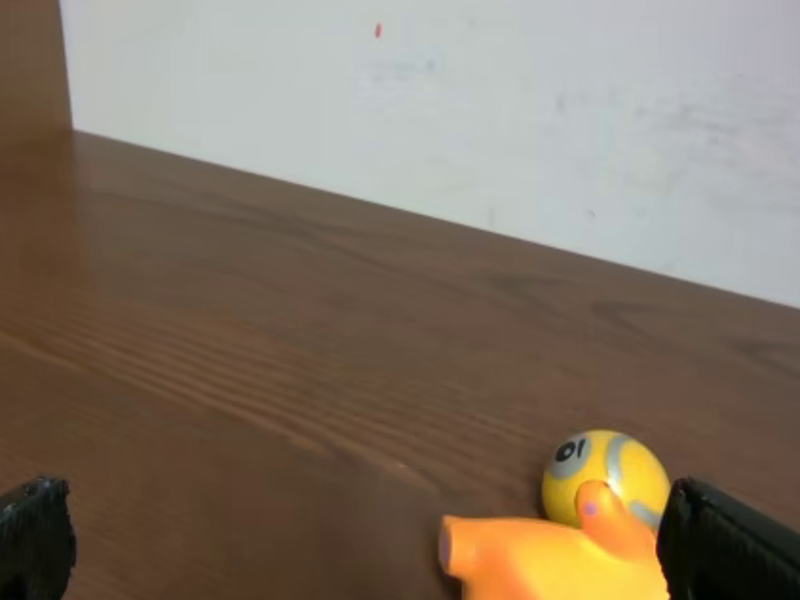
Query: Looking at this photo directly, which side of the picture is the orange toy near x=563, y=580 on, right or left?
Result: right
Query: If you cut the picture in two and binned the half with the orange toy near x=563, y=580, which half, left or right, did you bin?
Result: right
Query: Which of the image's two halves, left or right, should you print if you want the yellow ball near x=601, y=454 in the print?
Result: right
